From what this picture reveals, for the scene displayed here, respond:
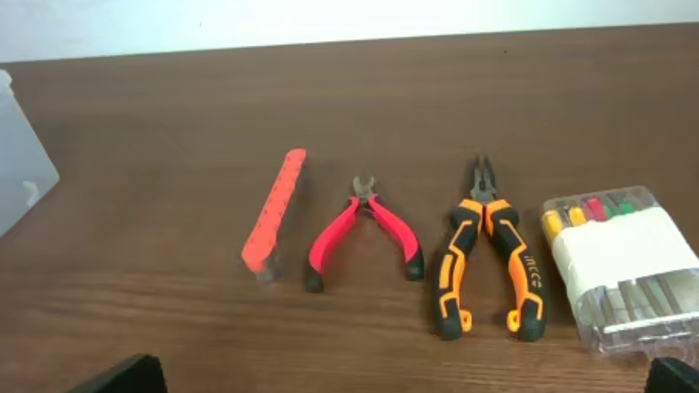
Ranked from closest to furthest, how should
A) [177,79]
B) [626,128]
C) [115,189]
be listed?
[626,128]
[115,189]
[177,79]

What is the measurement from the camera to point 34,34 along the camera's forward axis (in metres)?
0.71

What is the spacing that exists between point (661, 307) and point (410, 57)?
0.40 metres

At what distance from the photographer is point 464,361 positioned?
0.851 ft

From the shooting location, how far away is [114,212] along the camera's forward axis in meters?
0.42

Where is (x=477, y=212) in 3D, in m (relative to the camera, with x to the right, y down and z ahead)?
(0.083, 0.011, 0.318)

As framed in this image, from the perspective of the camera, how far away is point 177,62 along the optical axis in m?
0.66

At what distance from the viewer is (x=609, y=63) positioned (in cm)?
48.1

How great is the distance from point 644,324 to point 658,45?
0.39 meters

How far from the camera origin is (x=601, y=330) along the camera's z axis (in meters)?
0.24

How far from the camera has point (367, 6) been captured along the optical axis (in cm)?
59.2

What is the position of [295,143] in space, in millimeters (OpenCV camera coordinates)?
(-47, -48, 460)

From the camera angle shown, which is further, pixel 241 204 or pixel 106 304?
pixel 241 204

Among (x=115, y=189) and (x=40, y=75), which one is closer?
(x=115, y=189)

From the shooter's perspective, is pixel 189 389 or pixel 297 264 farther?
pixel 297 264

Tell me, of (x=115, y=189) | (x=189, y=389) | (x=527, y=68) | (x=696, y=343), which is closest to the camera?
(x=696, y=343)

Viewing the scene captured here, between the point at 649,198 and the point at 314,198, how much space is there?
0.766 feet

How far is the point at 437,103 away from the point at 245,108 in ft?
0.66

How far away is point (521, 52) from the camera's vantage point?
0.53 m

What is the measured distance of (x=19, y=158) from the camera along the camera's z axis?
0.42 metres

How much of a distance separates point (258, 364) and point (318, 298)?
53mm

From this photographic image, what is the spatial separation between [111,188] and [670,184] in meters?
0.45

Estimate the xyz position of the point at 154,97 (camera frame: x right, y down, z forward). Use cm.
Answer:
(-21.8, -11.2, 58.6)
